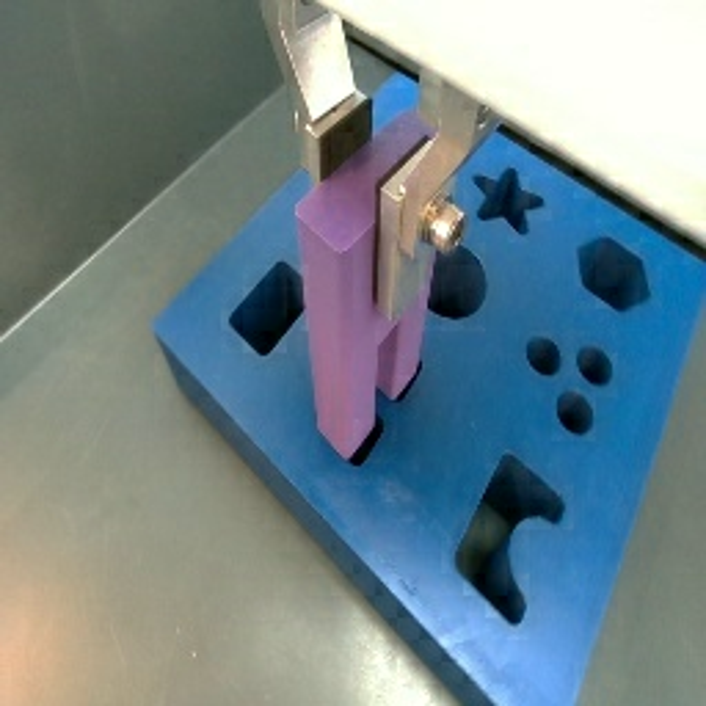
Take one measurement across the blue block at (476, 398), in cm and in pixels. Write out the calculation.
Physical size ≈ 24.0 cm
Endpoints: (322, 542), (655, 232)
Size in pixels = sqrt((655 - 322)^2 + (542 - 232)^2) = 455 px
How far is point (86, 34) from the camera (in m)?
0.267
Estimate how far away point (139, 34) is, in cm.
29.0
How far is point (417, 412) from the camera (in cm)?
20.7
